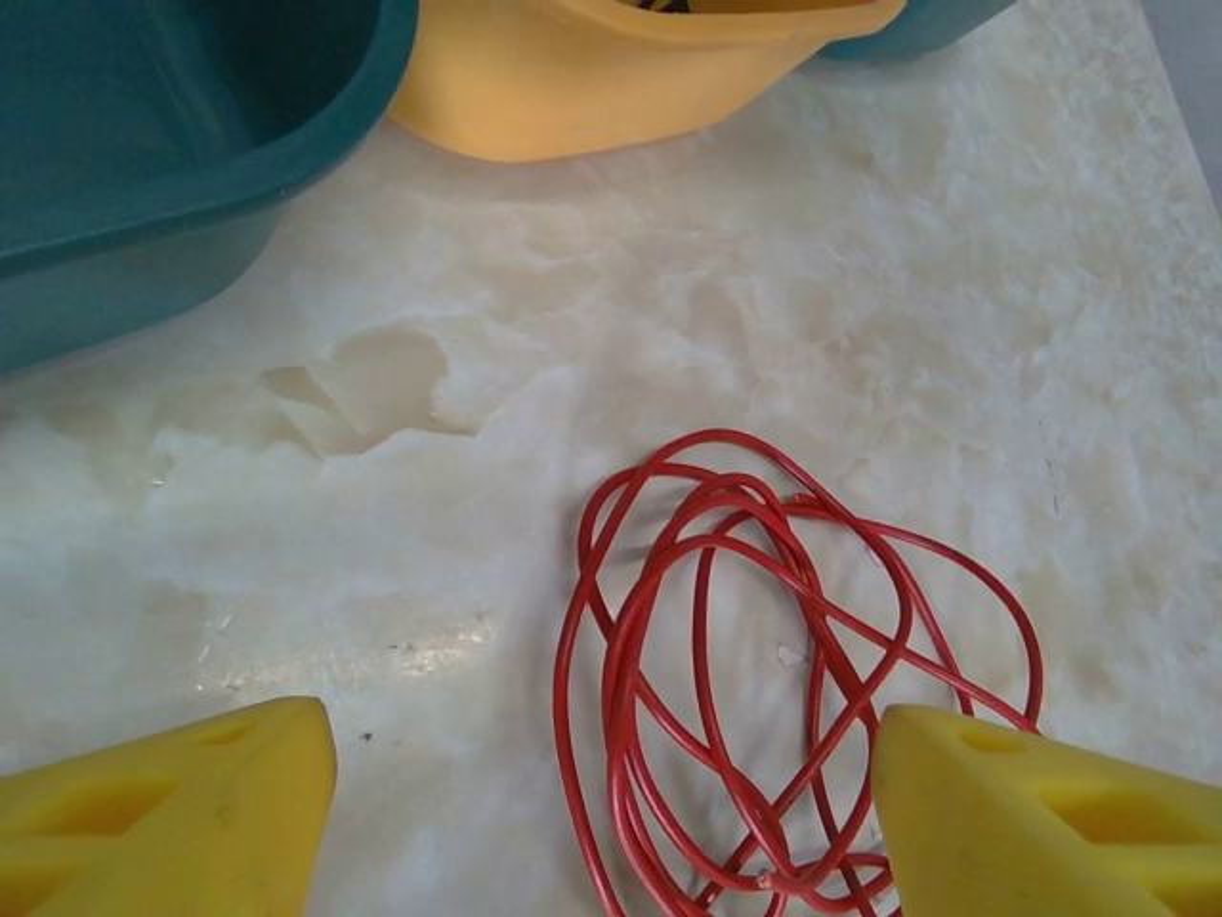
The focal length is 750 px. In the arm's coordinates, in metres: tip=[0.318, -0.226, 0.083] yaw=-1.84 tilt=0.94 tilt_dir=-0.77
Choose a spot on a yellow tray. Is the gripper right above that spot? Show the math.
Yellow tray: at (516, 81)
Where the gripper would land: (414, 732)
Error right in the picture ≈ -0.008 m (as if seen from straight overhead; perspective puts the point's pixel right of the landing spot)
Error up in the picture ≈ 0.121 m
Picture right, in the arm's axes = (cos(yaw), sin(yaw)) = (cos(-1.84), sin(-1.84)) = (-0.266, -0.964)
Picture up, in the arm's axes = (-sin(yaw), cos(yaw)) = (0.964, -0.266)
Move = error right * picture right + error up * picture up = -0.008 * (-0.266, -0.964) + 0.121 * (0.964, -0.266) = (0.119, -0.024) m
New position = tip + move = (0.318, -0.226) + (0.119, -0.024) = (0.437, -0.250) m
Length of the move = sqrt(0.119^2 + (-0.024)^2) = 0.121 m
Lined up (within 0.02 m)? 0.121 >= 0.02, so no
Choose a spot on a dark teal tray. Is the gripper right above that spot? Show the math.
Dark teal tray: at (163, 123)
Where the gripper would land: (414, 732)
Error right in the picture ≈ -0.065 m
Error up in the picture ≈ 0.113 m
Picture right, in the arm's axes = (cos(yaw), sin(yaw)) = (cos(-1.84), sin(-1.84)) = (-0.266, -0.964)
Picture up, in the arm's axes = (-sin(yaw), cos(yaw)) = (0.964, -0.266)
Move = error right * picture right + error up * picture up = -0.065 * (-0.266, -0.964) + 0.113 * (0.964, -0.266) = (0.126, 0.033) m
New position = tip + move = (0.318, -0.226) + (0.126, 0.033) = (0.444, -0.193) m
Length of the move = sqrt(0.126^2 + 0.033^2) = 0.130 m
Lined up (within 0.02 m)? 0.130 >= 0.02, so no
